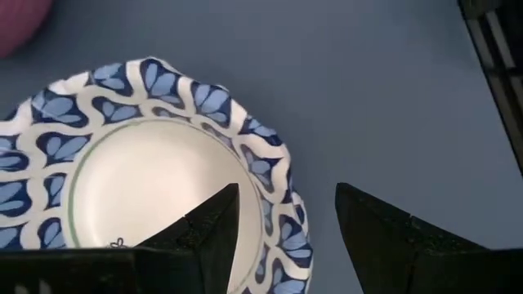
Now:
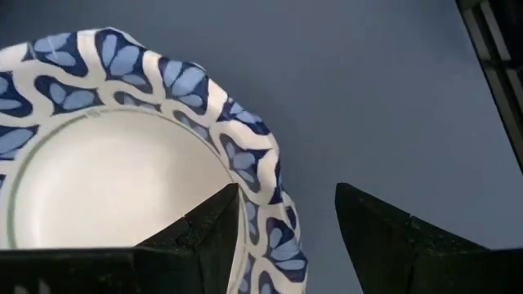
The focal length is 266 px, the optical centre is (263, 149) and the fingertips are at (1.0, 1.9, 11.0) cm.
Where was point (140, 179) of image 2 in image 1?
[176, 177]
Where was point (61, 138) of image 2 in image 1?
[109, 143]
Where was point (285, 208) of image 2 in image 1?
[295, 206]
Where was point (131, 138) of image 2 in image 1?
[166, 142]
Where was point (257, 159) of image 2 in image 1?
[272, 166]
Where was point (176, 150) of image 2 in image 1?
[203, 153]
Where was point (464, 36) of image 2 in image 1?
[469, 44]
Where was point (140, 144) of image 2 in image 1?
[173, 148]
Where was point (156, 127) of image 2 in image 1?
[186, 135]
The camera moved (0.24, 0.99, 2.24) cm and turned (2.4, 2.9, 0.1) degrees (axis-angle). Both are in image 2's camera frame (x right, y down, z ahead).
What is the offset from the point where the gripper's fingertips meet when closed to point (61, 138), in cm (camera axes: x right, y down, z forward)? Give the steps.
In image 1: (109, 143)
Lens distortion: small
With the camera's turn undone = (109, 143) rotated by (-2.4, -2.9, -0.1) degrees = (90, 154)
Shift in x = 90 - 61 = 29 px
Pixels from centre = 90 - 263 = -173 px
Depth = (focal length × move right - pixels from centre × move ahead) / shift = (266 × 0.24 - (-173) × 2.24) / 29 = (63.84 - (-387.52)) / 29 = 451.36 / 29 = 15.6 cm
Right of the camera ≈ -12.0 cm
Down from the camera ≈ -0.7 cm
From the fingertips = (right, down, depth) - fingertips = (-12.0, -0.7, 15.6) - (1.0, 1.9, 11.0) = (-13.0, -2.6, 4.6) cm
Is that point where the fingertips would close? no
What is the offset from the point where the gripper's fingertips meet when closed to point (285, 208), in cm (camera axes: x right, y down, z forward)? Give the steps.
In image 1: (295, 206)
Lens distortion: small, but there's too little parallax to triangulate reliably
Depth ≈ 9.9 cm
Right of the camera = (x - centre x) × depth / focal length = (285 - 263) × 9.9 / 266 = 0.8 cm
Down from the camera = (y - centre y) × depth / focal length = (208 - 149) × 9.9 / 266 = 2.2 cm
From the fingertips = (right, down, depth) - fingertips = (0.8, 2.2, 9.9) - (1.0, 1.9, 11.0) = (-0.2, 0.3, -1.1) cm
Is that point where the fingertips would close? yes
